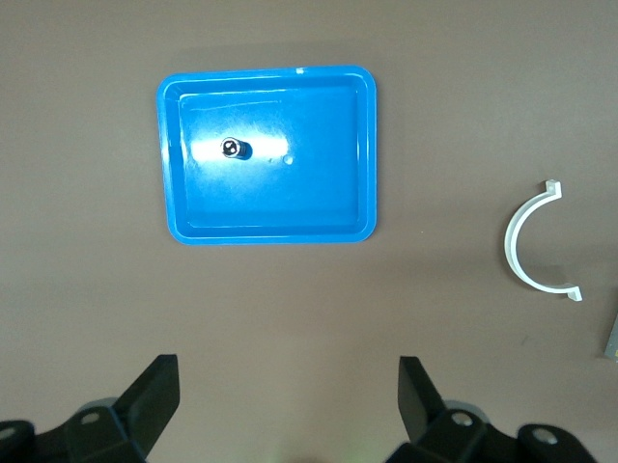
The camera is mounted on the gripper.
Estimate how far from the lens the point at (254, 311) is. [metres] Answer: 0.646 m
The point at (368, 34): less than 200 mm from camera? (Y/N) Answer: N
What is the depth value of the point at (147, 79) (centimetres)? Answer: 59.1 cm
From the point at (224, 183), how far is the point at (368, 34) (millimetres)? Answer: 321 mm
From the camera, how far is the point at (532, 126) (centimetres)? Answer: 57.3 cm
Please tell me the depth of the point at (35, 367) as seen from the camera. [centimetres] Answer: 68.7 cm
